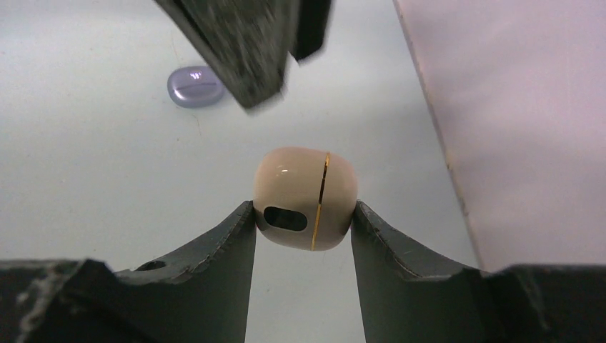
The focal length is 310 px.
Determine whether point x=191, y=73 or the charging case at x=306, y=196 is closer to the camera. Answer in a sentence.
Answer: Looking at point x=191, y=73 and the charging case at x=306, y=196, the camera sits closer to the charging case at x=306, y=196.
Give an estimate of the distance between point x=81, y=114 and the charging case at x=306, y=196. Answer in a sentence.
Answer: The real-world distance between point x=81, y=114 and the charging case at x=306, y=196 is approximately 30.7 cm.
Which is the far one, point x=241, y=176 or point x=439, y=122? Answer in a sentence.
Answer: In terms of distance to the camera, between point x=241, y=176 and point x=439, y=122 the larger belongs to point x=439, y=122.
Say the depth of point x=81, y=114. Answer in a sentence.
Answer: The distance between the lens and point x=81, y=114 is 31.3 cm.
